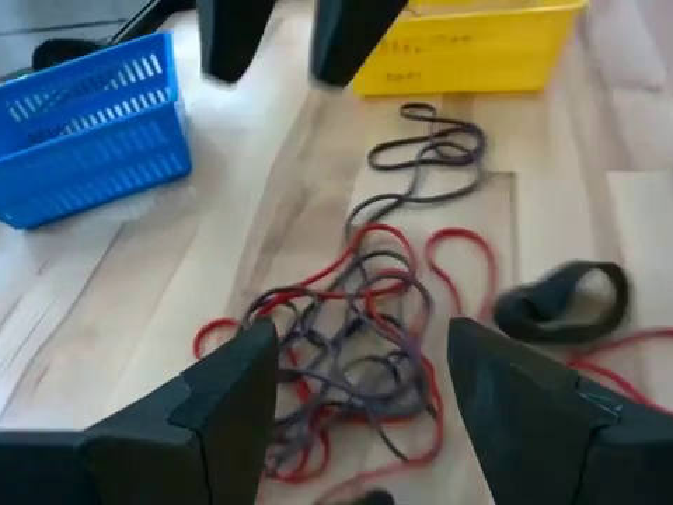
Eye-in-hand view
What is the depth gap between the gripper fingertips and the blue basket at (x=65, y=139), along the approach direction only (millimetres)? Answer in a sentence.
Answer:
The axial distance from the jaws to the blue basket at (x=65, y=139) is 164 mm.
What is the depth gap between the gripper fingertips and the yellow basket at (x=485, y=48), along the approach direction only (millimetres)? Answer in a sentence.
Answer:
The axial distance from the jaws to the yellow basket at (x=485, y=48) is 197 mm.
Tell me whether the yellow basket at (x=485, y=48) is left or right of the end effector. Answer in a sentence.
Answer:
The yellow basket at (x=485, y=48) lies to the gripper's right.
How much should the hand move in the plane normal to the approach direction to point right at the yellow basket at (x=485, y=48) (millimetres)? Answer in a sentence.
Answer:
Aligning the claw with the yellow basket at (x=485, y=48) in the gripper's frame takes 85 mm to the right and 80 mm up.
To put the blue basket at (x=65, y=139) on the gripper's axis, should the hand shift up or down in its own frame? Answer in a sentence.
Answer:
In the end effector's frame, pointing straight at the blue basket at (x=65, y=139) requires the gripper to move up.
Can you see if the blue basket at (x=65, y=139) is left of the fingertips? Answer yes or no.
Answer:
yes
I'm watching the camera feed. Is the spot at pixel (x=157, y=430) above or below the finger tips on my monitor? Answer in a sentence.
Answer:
In the camera image, the spot at pixel (x=157, y=430) is below the finger tips.
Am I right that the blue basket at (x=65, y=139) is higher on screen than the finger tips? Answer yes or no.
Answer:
Yes.
